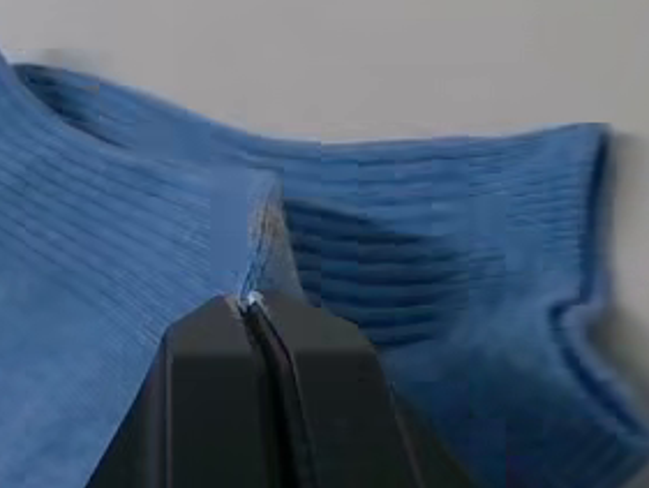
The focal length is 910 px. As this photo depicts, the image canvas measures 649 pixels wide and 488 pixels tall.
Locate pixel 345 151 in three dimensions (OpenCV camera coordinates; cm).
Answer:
(0.3, -1.7, 17.3)

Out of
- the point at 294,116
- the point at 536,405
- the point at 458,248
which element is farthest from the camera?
the point at 294,116

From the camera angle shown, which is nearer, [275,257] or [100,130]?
[275,257]

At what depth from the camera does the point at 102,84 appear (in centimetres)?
22.4

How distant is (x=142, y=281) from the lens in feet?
0.560

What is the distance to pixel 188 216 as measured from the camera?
0.168 m

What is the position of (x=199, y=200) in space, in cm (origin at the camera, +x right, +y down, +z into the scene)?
(-2.3, -0.8, 16.7)

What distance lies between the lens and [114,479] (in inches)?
2.65

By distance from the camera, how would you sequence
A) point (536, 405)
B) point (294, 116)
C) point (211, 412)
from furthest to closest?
point (294, 116), point (536, 405), point (211, 412)

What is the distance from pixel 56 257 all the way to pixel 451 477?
134 mm

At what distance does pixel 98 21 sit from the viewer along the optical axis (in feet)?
0.831

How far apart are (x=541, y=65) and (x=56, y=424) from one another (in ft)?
0.368

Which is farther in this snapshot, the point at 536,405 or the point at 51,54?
the point at 51,54

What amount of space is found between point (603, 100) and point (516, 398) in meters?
0.059

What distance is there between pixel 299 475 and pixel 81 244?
0.128m

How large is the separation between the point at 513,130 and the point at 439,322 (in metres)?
0.040

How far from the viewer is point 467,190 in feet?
0.513

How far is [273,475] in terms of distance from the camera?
2.60 inches

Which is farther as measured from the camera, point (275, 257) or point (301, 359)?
point (275, 257)

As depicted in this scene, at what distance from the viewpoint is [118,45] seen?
0.243 meters

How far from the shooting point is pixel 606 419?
0.406 ft

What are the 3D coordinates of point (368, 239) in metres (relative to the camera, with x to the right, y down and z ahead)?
(0.007, -0.001, 0.158)

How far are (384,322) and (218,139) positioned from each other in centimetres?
6.6
